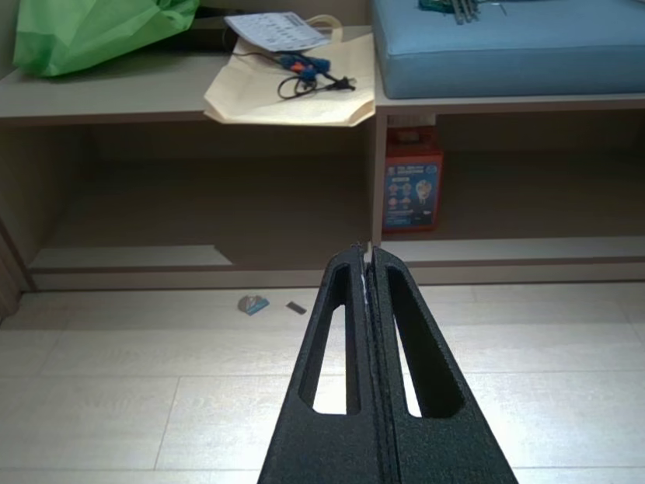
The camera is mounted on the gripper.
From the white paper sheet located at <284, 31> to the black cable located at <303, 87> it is 26.5 cm.
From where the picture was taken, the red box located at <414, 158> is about 106.7 cm away.
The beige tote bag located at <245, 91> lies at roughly 91.0 cm from the camera.
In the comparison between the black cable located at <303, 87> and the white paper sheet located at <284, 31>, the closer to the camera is the black cable.
